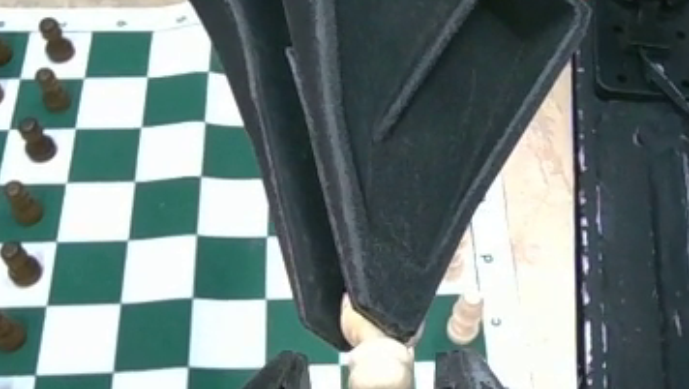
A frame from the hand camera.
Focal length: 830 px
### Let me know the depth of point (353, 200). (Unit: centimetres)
14.8

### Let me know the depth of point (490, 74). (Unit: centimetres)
17.1

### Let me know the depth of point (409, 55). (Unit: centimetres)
16.3

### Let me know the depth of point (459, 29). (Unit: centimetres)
17.0

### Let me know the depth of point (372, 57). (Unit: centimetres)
15.9

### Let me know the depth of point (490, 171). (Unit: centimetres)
16.1

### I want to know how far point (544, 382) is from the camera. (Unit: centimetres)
40.6

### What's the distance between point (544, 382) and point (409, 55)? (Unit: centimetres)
28.6

